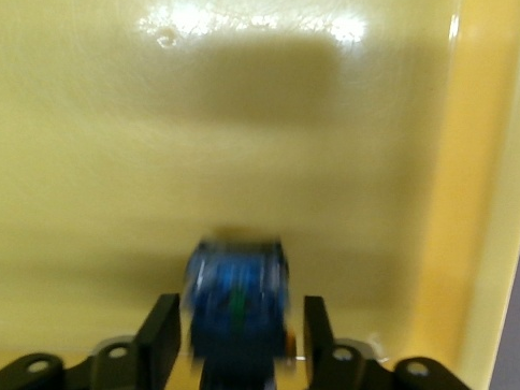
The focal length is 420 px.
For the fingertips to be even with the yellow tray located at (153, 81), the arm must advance 0.008 m.
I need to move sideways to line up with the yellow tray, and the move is 0.035 m to the left.
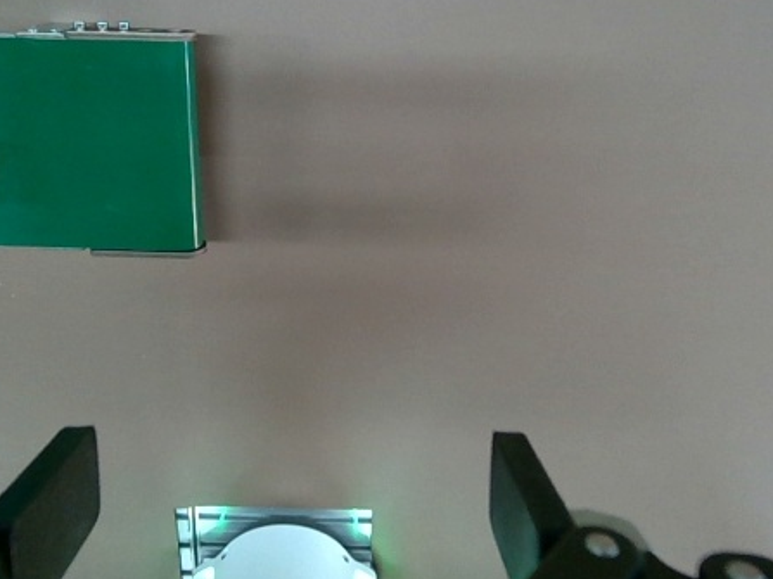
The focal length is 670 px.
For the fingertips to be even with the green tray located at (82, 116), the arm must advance 0.299 m.
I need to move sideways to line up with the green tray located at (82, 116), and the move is 0.163 m to the left.
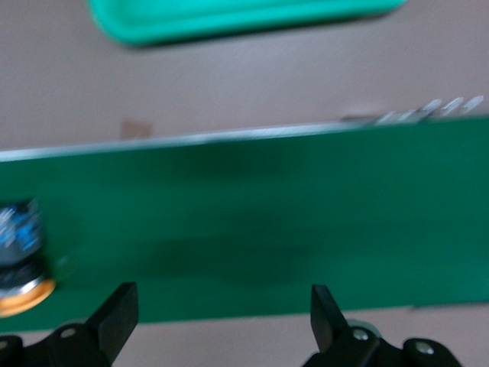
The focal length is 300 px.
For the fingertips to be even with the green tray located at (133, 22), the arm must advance 0.093 m.
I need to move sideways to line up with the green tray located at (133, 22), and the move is 0.079 m to the left.
